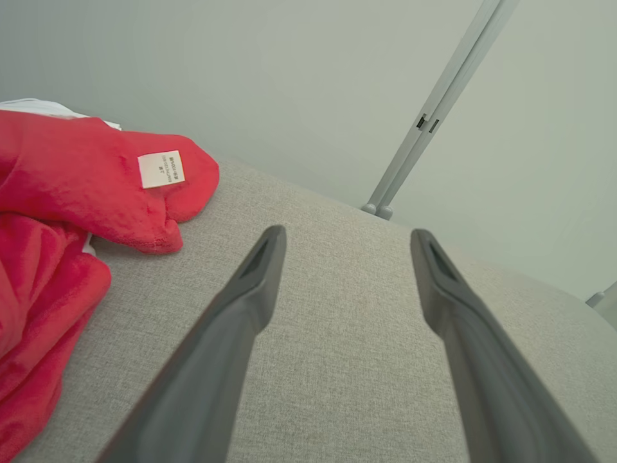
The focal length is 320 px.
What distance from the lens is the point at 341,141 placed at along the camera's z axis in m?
0.699

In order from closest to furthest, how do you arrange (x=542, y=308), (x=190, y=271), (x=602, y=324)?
(x=190, y=271), (x=542, y=308), (x=602, y=324)

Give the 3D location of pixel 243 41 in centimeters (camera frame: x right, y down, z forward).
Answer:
(-12.4, -36.3, 59.0)

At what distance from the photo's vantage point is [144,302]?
8.78 inches

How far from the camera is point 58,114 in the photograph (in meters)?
0.280

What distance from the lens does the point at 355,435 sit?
8.11 inches

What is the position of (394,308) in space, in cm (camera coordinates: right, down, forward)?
(8.6, 7.7, 30.9)

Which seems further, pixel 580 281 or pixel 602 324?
pixel 580 281

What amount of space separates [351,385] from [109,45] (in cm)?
72.5

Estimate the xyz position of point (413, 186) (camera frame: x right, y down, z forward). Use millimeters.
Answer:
(269, -117, 775)

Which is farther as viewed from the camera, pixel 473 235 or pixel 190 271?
pixel 473 235

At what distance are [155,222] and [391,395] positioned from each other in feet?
0.725

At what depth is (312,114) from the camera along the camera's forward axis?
2.182ft

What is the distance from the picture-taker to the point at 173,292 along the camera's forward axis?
0.236 m

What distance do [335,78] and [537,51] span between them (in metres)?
0.430

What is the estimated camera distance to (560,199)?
784 mm

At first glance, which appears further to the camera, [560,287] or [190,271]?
[560,287]

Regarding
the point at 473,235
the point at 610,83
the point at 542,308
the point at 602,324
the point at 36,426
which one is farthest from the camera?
the point at 473,235

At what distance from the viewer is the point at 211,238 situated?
29.0cm

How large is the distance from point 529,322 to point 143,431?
47.5 cm

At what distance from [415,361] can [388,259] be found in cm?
13.5

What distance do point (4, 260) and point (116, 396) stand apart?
0.092 meters

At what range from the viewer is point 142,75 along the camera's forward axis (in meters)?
0.632
